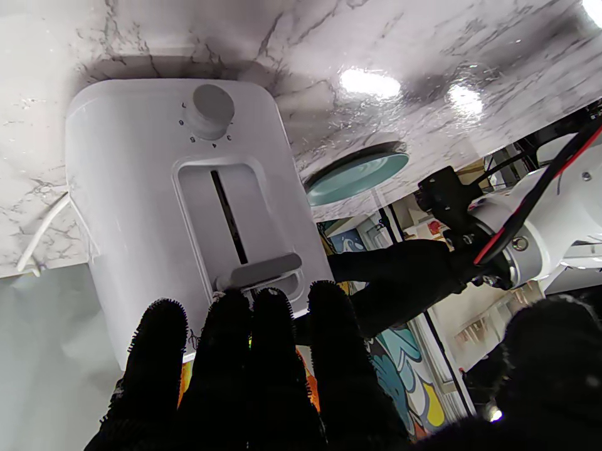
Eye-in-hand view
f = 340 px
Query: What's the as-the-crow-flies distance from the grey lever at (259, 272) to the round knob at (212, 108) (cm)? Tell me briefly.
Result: About 9.1 cm apart.
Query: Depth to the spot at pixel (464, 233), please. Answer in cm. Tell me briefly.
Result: Estimated at 30.1 cm.
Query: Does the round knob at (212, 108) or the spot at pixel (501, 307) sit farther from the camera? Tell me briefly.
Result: The spot at pixel (501, 307) lies farther out.
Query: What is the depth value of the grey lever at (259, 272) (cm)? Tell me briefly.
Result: Looks like 17.9 cm.
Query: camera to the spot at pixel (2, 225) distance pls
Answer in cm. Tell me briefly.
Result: Roughly 31.1 cm.
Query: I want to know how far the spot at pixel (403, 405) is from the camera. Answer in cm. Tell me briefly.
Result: Approximately 112.4 cm.
